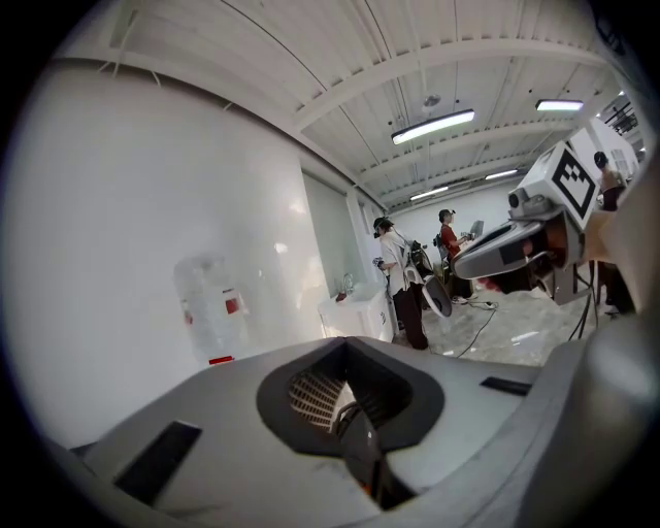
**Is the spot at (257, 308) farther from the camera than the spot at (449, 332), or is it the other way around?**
The spot at (449, 332).

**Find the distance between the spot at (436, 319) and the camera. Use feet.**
~6.3 ft.

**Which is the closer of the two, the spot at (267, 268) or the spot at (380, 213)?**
The spot at (267, 268).

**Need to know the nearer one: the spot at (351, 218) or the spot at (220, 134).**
The spot at (220, 134).

